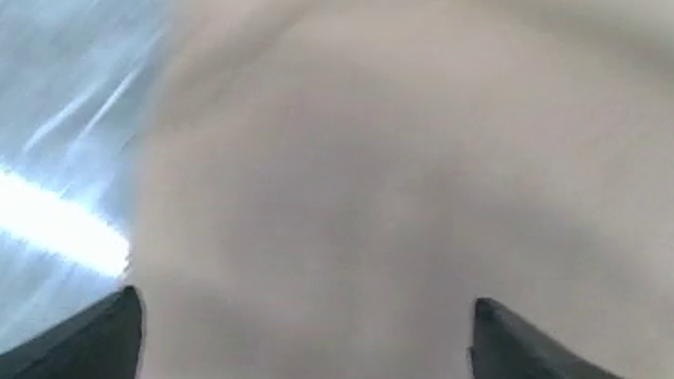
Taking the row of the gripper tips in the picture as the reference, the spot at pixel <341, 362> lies below it.
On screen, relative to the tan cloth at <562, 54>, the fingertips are lower.
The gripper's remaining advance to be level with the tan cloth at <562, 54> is 8 cm.
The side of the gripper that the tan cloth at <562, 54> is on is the right.
